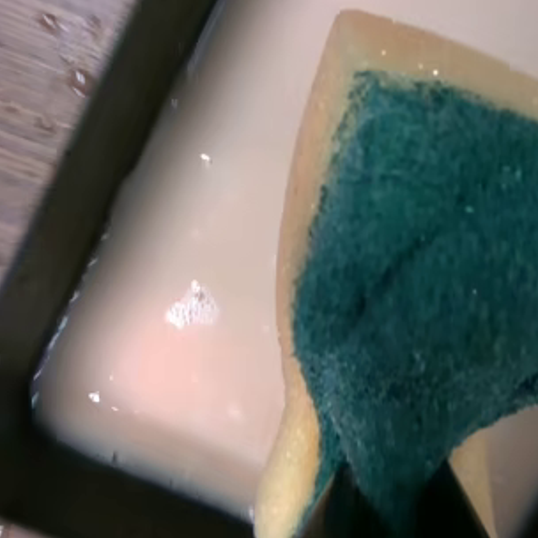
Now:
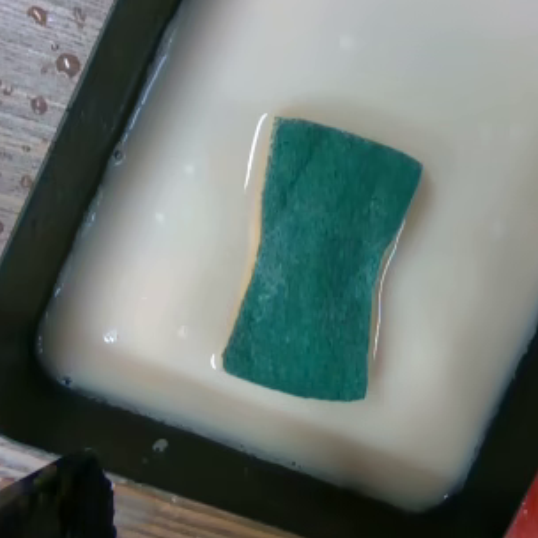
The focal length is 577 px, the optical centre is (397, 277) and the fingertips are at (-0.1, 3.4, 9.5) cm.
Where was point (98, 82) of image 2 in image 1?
[113, 97]
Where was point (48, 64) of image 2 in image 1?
[58, 79]
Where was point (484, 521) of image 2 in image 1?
out of view
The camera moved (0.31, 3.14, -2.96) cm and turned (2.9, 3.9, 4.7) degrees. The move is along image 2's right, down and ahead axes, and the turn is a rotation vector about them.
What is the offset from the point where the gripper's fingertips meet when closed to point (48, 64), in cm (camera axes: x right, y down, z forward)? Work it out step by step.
Same point in image 1: (58, 79)
Lens distortion: small
With the camera's turn undone = (58, 79) rotated by (-2.9, -3.9, -4.7) degrees = (-6, 134)
Disparity in y = 134 - 64 = 70 px
Pixels from centre = 134 - 277 = -143 px
Depth = (focal length * move down - pixels from centre * move ahead) / disparity = (577 * 3.14 - (-143) * (-2.96)) / 70 = (1811.78 - 423.28) / 70 = 1388.5 / 70 = 19.8 cm
Right of the camera ~ -12.1 cm
Down from the camera ~ -7.4 cm
Offset = (right, down, depth) - fingertips = (-12.1, -7.4, 19.8) - (-0.1, 3.4, 9.5) = (-12.0, -10.8, 10.3) cm
Is that point where the fingertips would close? no
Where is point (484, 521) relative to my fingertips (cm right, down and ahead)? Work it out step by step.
Same point in image 1: out of view, so can't triangulate
Depth by eye ~ 22.1 cm
Right of the camera = (x - centre x) * depth / focal length = (484 - 397) * 22.1 / 577 = 3.3 cm
Down from the camera = (y - centre y) * depth / focal length = (521 - 277) * 22.1 / 577 = 9.3 cm
Offset = (right, down, depth) - fingertips = (3.3, 9.3, 22.1) - (-0.1, 3.4, 9.5) = (3.4, 5.9, 12.6) cm
Is that point where the fingertips would close? no
